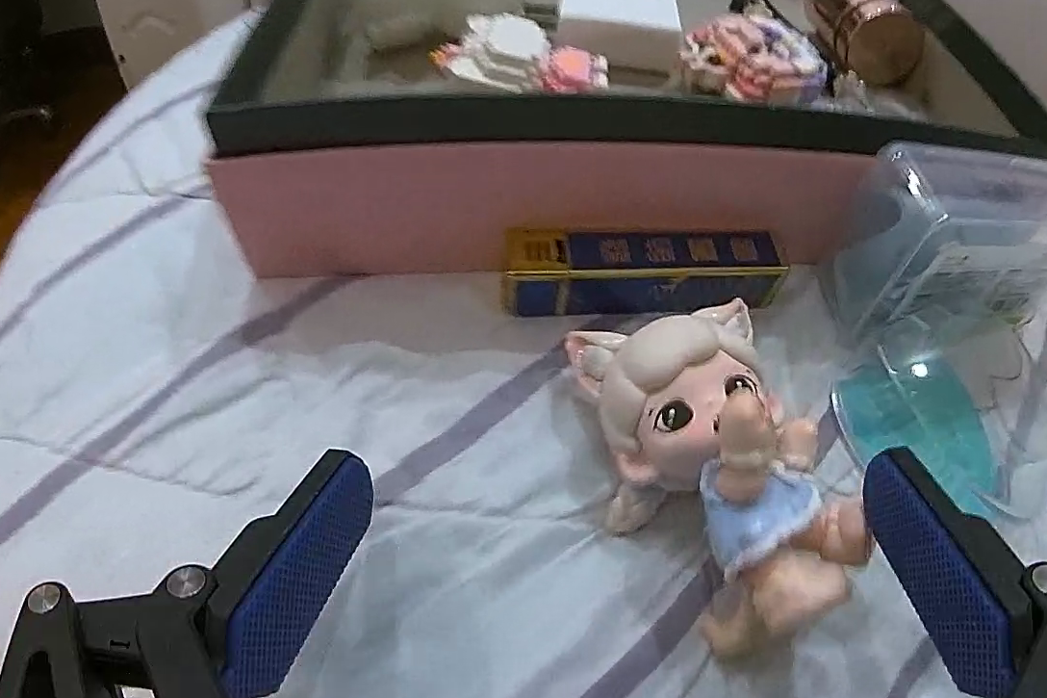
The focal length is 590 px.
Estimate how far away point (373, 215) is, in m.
0.144
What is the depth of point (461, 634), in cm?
10.7
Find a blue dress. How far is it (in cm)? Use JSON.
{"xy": [741, 529], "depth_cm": 10.2}
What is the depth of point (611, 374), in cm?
12.9
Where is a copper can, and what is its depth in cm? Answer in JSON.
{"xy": [869, 34], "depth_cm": 24.0}
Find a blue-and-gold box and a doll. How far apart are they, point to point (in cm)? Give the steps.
Blue-and-gold box: at (554, 272), depth ≈ 15.1 cm
Doll: at (687, 407), depth ≈ 11.9 cm
Difference across the image ≈ 4.1 cm
Depth difference = 15.1 - 11.9 = 3.2 cm
Distance = sqrt(difference across the image^2 + depth difference^2) = sqrt(4.1^2 + 3.2^2) = 5.2 cm
